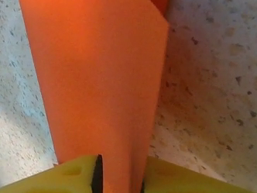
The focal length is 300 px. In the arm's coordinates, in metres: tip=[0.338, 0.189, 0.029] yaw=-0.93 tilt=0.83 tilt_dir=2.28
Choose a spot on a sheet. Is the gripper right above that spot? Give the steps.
Sheet: pixel (96, 54)
Where the gripper would land: (163, 134)
Gap right in the image ≈ -0.029 m
Gap up in the image ≈ 0.023 m
Image right, in the arm's axes = (cos(yaw), sin(yaw)) = (cos(-0.93), sin(-0.93)) = (0.598, -0.802)
Image up, in the arm's axes = (-sin(yaw), cos(yaw)) = (0.802, 0.598)
Move = gap right × image right + gap up × image up = -0.029 × (0.598, -0.802) + 0.023 × (0.802, 0.598) = (0.001, 0.037) m
New position = tip + move = (0.338, 0.189) + (0.001, 0.037) = (0.339, 0.226) m
Distance to move = √(0.001² + 0.037²) = 0.037 m
Lined up (within 0.02 m)? 0.037 ≥ 0.02, so no
